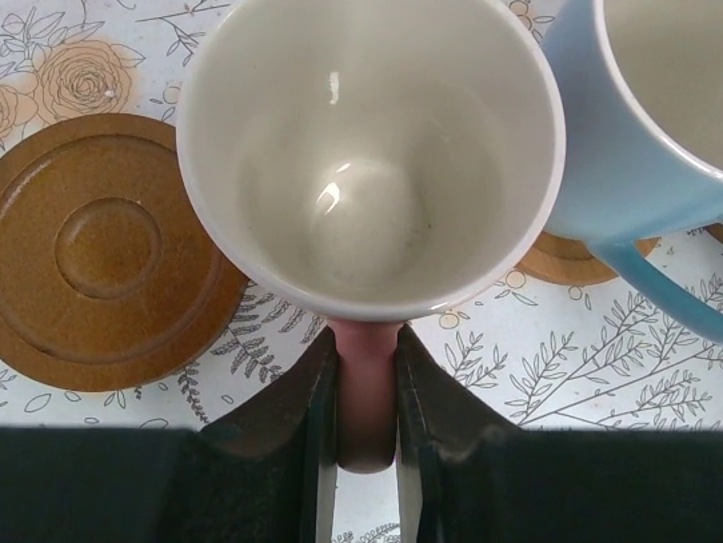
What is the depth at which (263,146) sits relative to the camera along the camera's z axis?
137mm

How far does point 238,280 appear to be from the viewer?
202 mm

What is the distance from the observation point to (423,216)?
0.529ft

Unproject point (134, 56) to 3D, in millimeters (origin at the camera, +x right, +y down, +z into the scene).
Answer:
(-98, -93, 225)

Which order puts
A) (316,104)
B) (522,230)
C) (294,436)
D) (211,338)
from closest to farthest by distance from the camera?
(294,436) < (522,230) < (316,104) < (211,338)

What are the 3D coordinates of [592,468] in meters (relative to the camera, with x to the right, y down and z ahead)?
(0.014, 0.012, 0.032)

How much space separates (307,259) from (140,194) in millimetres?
88

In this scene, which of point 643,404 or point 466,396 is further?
point 643,404

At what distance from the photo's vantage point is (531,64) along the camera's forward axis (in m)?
0.111

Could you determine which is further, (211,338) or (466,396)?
(211,338)

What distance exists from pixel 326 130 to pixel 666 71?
12.6 centimetres

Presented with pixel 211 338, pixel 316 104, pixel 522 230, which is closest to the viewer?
pixel 522 230

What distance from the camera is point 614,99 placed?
11.4cm

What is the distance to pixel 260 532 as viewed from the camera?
5.3cm

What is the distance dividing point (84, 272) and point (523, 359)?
0.177 m

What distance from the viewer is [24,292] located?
199 mm

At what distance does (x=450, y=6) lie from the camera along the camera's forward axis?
117 millimetres

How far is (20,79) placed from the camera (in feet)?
0.727

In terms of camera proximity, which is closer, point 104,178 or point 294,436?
point 294,436

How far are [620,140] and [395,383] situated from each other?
0.252 ft

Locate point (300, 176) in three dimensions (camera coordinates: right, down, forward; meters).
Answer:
(-0.018, -0.029, 0.159)

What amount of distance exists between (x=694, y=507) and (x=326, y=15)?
0.123 m

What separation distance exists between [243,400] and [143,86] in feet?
0.457
